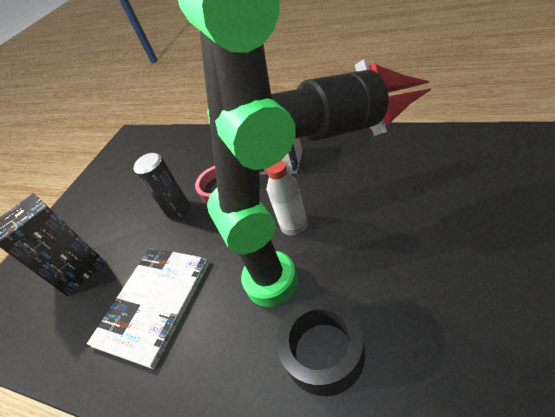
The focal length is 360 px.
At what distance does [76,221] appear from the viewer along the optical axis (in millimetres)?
789

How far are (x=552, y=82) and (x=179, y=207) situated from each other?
1802 mm

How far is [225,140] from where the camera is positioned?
33.7 cm

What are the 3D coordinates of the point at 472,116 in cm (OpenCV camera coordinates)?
(86.6, -40.7, 159.8)

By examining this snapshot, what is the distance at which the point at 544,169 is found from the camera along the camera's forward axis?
593 millimetres

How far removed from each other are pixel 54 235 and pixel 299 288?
0.412 metres

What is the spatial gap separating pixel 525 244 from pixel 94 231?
776 millimetres

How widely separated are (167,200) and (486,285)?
21.25 inches

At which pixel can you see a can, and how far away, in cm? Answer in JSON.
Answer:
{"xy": [161, 185], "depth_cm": 65.1}

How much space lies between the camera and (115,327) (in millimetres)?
567

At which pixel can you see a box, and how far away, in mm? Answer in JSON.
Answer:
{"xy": [47, 245], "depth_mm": 590}

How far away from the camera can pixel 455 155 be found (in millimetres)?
658

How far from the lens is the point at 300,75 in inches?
86.36

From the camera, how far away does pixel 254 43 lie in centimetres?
29.2

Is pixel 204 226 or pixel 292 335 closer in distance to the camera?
pixel 292 335

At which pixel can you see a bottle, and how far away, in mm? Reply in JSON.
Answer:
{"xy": [286, 200], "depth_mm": 558}

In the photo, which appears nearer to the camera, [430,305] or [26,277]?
[430,305]

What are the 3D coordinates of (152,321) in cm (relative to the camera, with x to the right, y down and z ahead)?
(-19.6, 17.5, 56.0)

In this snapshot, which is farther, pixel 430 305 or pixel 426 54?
pixel 426 54

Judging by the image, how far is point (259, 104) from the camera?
0.312 metres
